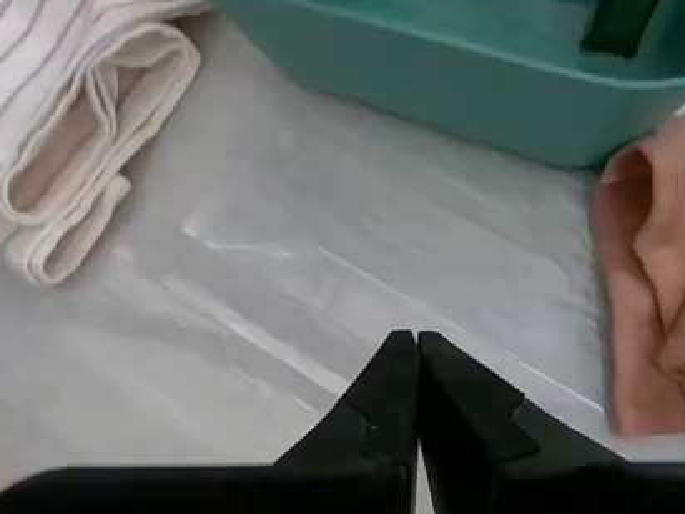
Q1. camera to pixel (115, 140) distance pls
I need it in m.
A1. 0.354 m

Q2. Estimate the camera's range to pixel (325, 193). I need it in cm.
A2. 33.0 cm

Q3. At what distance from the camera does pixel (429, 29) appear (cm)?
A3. 33.5 cm

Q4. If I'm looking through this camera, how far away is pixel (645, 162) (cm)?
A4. 26.6 cm

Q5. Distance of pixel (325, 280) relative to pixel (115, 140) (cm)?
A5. 16.7 cm

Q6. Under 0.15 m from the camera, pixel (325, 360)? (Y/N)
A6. N

